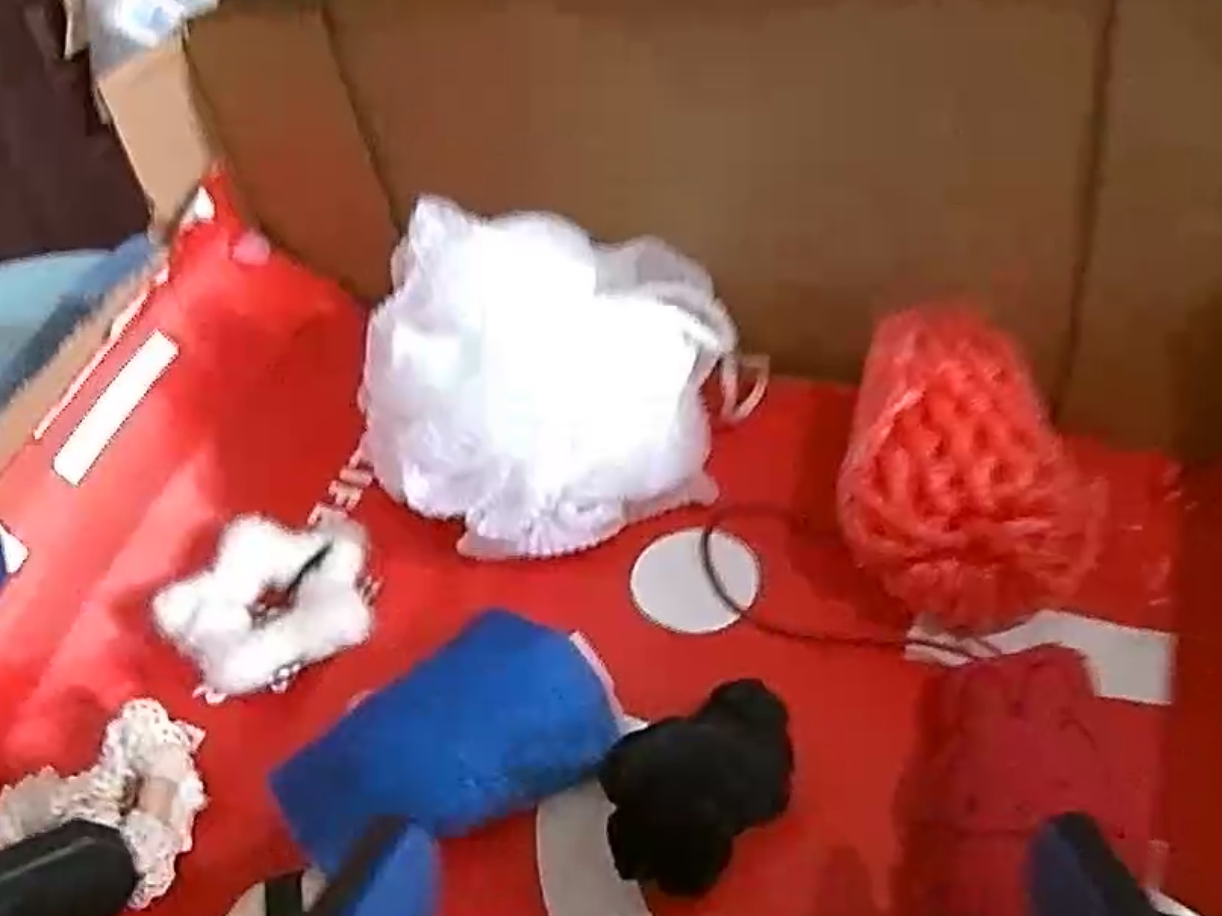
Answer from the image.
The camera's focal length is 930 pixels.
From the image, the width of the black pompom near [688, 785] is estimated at 2.7 cm.
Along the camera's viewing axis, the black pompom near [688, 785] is 16.7 cm out.
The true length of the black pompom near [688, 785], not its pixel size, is 3.9 cm.
